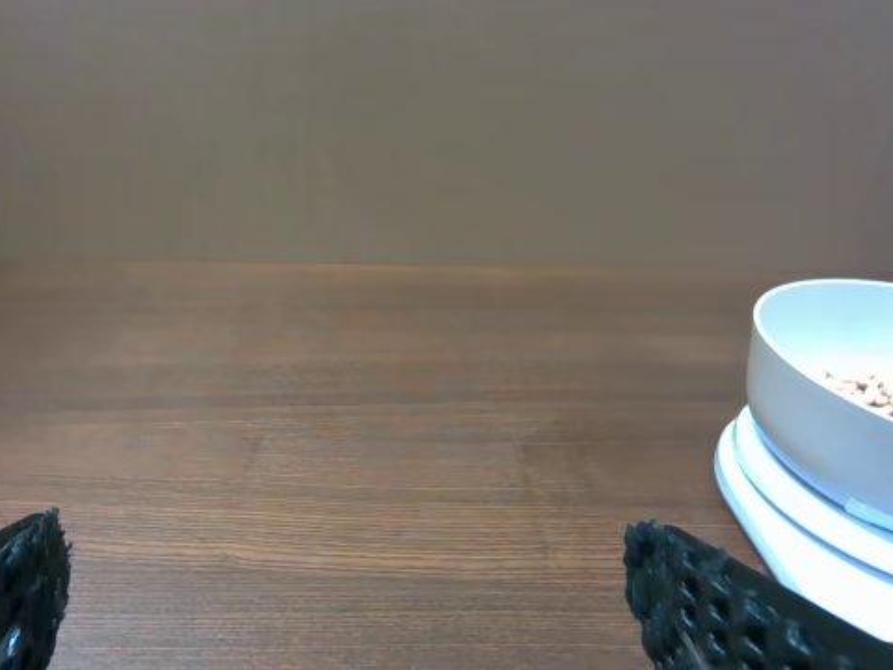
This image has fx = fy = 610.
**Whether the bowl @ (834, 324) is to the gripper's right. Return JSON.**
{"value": true}

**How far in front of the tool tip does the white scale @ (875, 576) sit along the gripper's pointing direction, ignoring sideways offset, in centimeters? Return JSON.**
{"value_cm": 12.0}

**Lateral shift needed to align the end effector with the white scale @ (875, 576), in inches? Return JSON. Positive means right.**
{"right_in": 8.9}

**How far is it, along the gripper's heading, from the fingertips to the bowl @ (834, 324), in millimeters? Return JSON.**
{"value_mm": 247}

